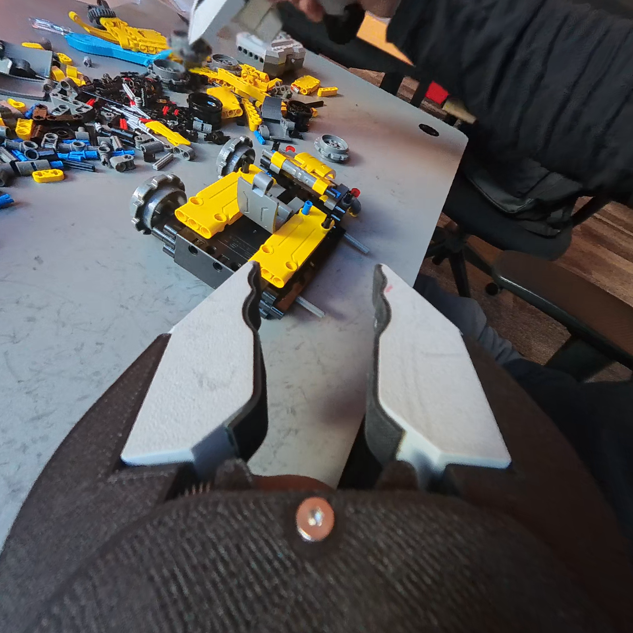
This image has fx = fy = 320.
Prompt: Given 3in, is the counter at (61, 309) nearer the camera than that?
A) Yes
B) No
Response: B)

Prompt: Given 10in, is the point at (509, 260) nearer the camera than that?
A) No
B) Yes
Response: A)

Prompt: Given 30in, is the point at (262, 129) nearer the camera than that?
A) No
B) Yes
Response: B)

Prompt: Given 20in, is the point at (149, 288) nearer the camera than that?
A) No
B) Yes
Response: B)

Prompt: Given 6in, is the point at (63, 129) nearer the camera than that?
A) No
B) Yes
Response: A)

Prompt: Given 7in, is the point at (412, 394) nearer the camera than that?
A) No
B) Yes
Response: B)

